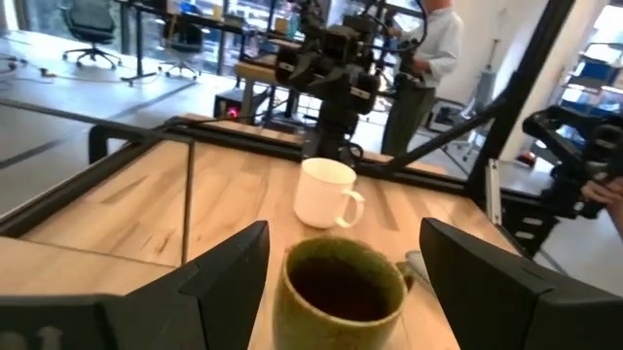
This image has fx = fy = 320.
> Moving straight at a fixed speed, which of the olive-brown mug near x=340, y=288 or the white mug near x=326, y=192 would take the camera more seconds to touch?
the white mug
> If the gripper traveled in a straight line from the camera to each object, which trip would be longer, the white mug near x=326, y=192 or the olive-brown mug near x=340, y=288?
the white mug
